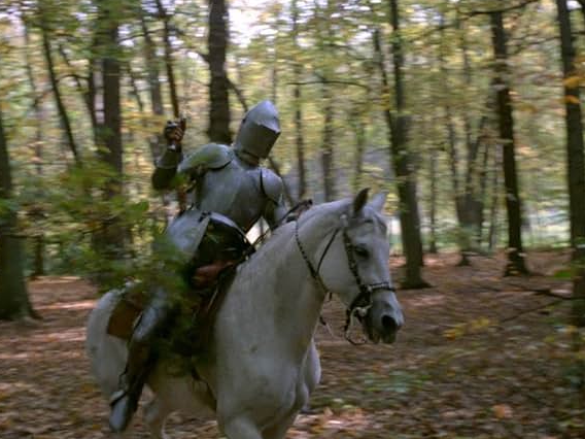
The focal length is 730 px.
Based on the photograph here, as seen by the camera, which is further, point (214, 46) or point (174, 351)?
point (214, 46)

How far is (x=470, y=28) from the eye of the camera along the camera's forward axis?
660 inches

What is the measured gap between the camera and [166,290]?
462cm

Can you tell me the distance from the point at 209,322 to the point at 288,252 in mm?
818

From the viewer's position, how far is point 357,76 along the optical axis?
17.1 metres

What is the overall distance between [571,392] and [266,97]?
910 inches

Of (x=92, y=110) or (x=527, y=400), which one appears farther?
(x=92, y=110)

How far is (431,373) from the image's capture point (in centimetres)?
907

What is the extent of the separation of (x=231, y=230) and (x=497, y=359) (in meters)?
5.98

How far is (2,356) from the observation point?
11632 millimetres

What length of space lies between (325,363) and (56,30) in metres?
6.12

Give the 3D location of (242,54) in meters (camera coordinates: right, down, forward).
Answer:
(-1.26, -4.17, 18.29)

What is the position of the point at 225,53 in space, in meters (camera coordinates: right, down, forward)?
(-0.85, -2.10, 9.14)

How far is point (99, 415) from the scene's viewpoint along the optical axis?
27.3 feet

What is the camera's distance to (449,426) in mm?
7498

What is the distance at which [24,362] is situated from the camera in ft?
36.7

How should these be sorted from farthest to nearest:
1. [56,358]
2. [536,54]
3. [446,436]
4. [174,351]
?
[536,54], [56,358], [446,436], [174,351]

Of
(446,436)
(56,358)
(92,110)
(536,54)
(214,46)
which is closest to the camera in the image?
(446,436)

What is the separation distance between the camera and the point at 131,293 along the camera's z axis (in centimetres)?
463

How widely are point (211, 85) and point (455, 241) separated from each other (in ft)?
30.4

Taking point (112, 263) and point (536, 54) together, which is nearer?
point (112, 263)

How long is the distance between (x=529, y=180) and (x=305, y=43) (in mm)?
17801

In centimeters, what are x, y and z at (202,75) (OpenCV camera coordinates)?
(-355, -566, 2849)
